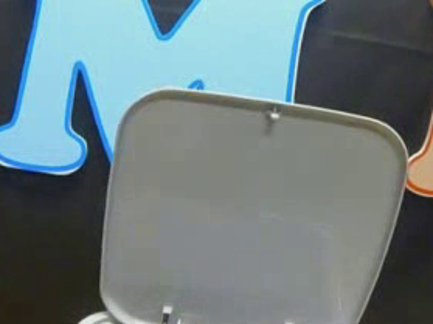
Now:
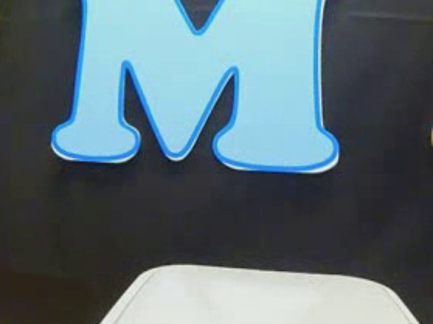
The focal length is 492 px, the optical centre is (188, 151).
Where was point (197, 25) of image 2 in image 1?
[164, 29]
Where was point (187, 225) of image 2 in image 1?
hidden
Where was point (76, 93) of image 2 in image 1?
[21, 93]
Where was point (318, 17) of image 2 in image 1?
[299, 33]
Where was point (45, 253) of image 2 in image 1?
out of view
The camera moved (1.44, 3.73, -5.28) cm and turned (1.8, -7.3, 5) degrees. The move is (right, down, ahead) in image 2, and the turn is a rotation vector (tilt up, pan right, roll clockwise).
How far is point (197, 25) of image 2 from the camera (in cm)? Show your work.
In image 1: (164, 29)
Lens distortion: too large to triangulate
Estimated depth ≈ 54.6 cm
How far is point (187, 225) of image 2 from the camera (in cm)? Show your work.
In image 1: hidden, so can't triangulate
Estimated depth ≈ 57.6 cm
